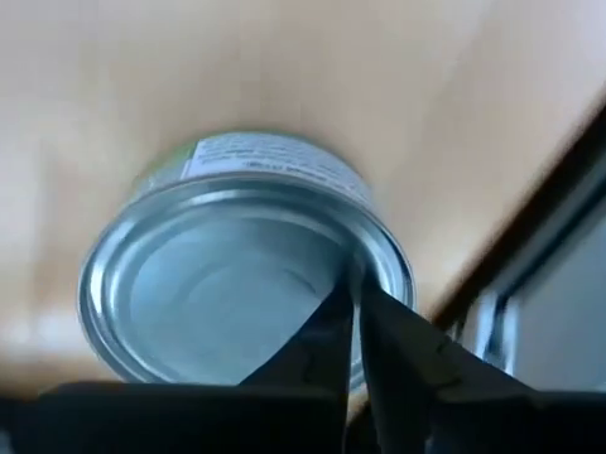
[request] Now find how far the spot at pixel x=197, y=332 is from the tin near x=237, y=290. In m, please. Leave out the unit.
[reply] 0.02
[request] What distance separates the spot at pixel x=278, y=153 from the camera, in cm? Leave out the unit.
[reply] 10
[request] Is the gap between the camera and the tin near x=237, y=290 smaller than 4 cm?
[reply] no
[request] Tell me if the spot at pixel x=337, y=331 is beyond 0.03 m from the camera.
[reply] yes
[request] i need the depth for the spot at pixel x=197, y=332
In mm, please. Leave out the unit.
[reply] 116
